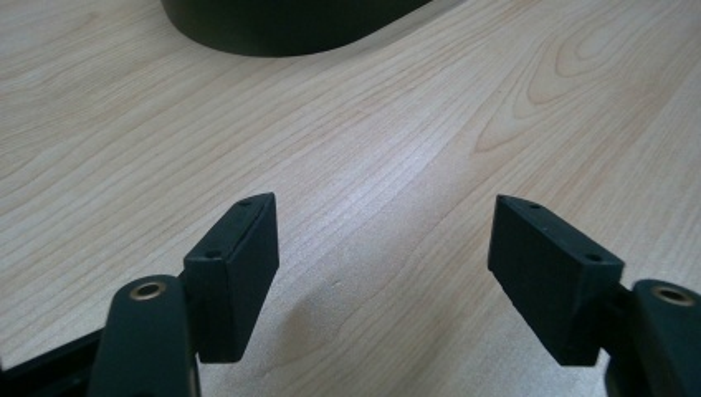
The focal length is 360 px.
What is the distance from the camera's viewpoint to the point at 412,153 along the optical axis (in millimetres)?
155

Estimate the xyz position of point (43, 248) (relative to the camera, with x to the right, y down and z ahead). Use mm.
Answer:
(-109, 18, 126)

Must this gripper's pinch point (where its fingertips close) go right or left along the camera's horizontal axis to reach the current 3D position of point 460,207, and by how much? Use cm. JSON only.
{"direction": "right", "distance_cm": 3.3}

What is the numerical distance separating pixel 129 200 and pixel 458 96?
0.500 feet

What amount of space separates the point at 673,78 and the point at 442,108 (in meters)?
0.13

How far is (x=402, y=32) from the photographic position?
206 millimetres

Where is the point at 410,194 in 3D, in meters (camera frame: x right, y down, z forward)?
(0.024, -0.002, 0.143)

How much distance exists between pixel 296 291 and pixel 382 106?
0.317ft

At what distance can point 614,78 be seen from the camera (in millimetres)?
185

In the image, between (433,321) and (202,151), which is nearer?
(433,321)

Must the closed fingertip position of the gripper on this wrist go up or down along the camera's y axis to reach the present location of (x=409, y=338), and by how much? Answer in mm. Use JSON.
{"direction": "down", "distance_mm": 36}

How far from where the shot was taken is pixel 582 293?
0.07 m

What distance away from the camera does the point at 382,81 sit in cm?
18.2

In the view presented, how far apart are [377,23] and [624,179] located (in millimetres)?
144

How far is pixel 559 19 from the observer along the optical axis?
21.7 cm

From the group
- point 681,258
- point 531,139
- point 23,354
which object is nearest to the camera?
point 23,354

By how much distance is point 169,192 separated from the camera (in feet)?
0.46

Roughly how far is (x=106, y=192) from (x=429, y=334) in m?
0.13

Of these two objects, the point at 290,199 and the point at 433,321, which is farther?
the point at 290,199

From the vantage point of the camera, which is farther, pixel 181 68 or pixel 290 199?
pixel 181 68

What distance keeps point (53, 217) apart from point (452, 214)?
15.1 centimetres

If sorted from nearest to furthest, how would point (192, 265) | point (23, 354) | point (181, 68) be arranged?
1. point (192, 265)
2. point (23, 354)
3. point (181, 68)

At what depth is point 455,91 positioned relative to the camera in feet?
0.58

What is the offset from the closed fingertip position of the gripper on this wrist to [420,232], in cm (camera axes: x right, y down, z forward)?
(1.6, 0.5, 2.0)

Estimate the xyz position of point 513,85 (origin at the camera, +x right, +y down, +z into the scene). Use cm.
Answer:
(8.2, -5.8, 18.1)

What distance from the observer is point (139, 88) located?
175 millimetres

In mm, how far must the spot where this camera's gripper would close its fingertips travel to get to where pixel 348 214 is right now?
26
